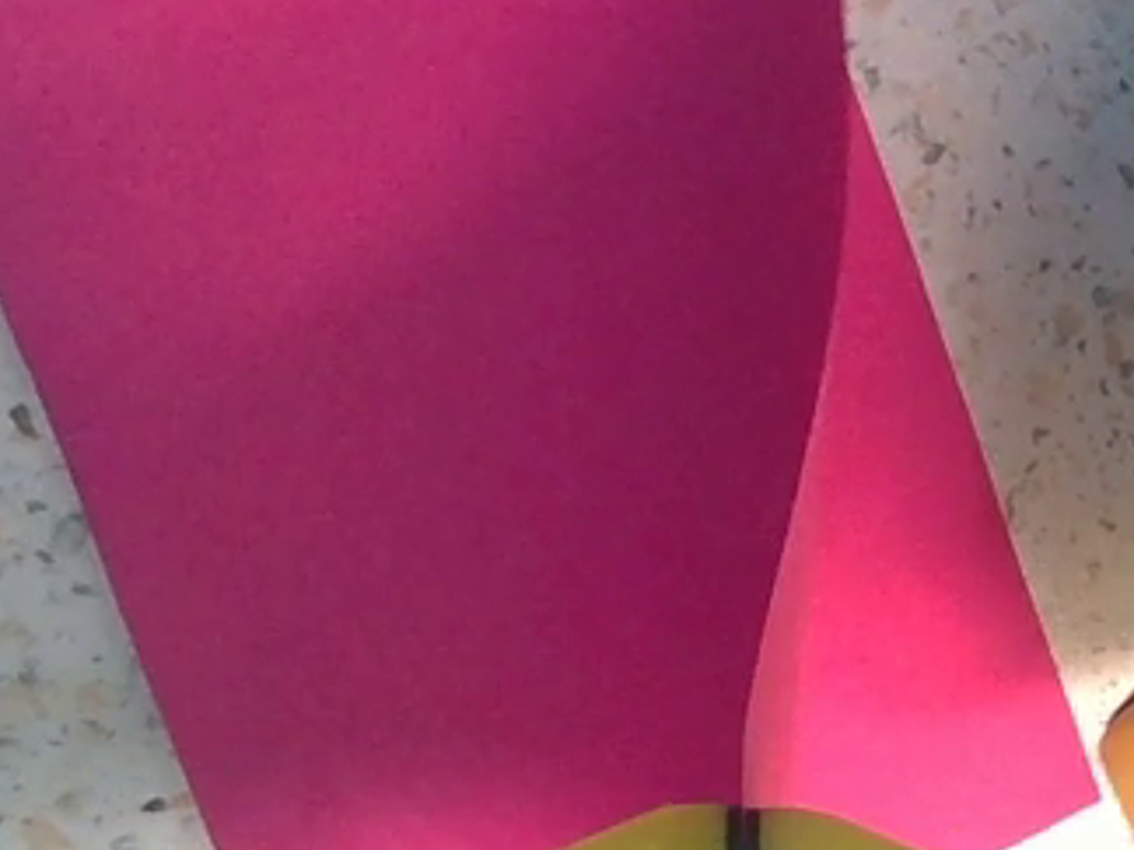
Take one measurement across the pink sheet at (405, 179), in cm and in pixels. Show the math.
Real size ≈ 9.5 cm
Endpoints: (17, 327), (838, 15)
Size in pixels = √((838 − 17)² + (327 − 15)²) = 878 px
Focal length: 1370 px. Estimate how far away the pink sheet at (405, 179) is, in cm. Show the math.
Depth = focal length × real size / size in pixels = 1370 × 9.5 / 878 = 14.8 cm
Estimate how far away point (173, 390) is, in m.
0.14
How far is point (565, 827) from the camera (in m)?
0.15
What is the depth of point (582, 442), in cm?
14.9
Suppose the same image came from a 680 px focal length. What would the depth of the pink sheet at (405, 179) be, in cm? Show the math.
Depth = focal length × real size / size in pixels = 680 × 9.5 / 878 = 7.4 cm
